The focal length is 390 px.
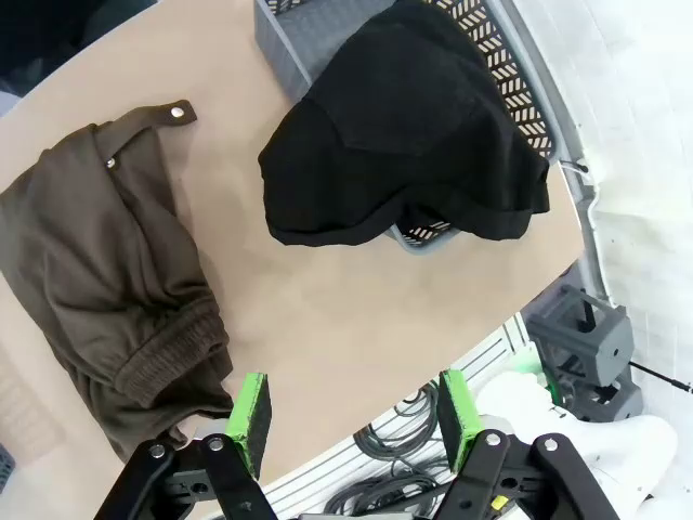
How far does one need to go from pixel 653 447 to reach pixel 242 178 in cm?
66.8

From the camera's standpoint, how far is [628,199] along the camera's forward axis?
136.1 centimetres

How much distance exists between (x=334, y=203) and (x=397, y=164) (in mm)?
52

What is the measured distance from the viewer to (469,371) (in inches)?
27.98

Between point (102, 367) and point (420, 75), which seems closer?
point (420, 75)

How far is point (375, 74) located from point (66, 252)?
1.023 ft

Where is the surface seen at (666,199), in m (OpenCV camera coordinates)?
(1.272, -0.249, 1.163)

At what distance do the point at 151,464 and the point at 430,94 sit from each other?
10.51 inches

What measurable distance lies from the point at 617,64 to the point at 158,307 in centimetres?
160.9

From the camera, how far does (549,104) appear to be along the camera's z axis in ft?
4.950

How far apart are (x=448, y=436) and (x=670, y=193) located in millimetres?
1633

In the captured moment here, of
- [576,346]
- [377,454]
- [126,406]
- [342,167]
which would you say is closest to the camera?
[342,167]

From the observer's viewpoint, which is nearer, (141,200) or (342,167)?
(342,167)

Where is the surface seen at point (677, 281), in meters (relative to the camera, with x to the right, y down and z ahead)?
(1.438, 0.080, 1.257)

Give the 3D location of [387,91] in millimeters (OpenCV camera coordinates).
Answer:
(28, -115, 246)

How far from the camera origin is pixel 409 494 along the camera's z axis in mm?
701

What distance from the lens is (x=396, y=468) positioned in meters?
0.707

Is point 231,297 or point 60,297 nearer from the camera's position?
point 60,297

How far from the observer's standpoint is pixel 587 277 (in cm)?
176.7

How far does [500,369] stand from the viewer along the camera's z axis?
0.730 meters

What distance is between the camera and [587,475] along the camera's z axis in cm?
7.8

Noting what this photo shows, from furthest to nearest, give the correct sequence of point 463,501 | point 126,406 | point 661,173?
point 661,173
point 126,406
point 463,501

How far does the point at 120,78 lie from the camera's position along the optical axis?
35.2 centimetres
